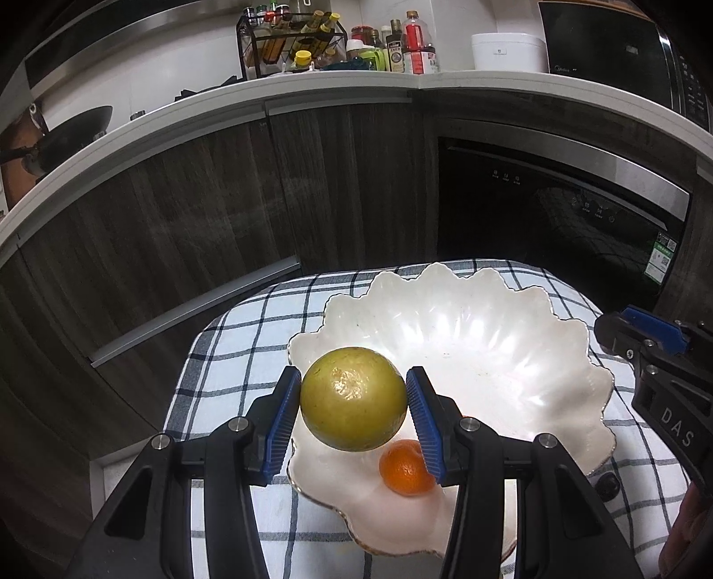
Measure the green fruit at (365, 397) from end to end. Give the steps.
True size ≈ 4.3 cm
Edges: (300, 401), (406, 396)
Size in the image = √((406 - 300)² + (401 - 396)²) = 106 px
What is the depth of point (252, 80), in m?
0.336
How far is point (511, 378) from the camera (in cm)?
24.1
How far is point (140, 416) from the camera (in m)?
0.549
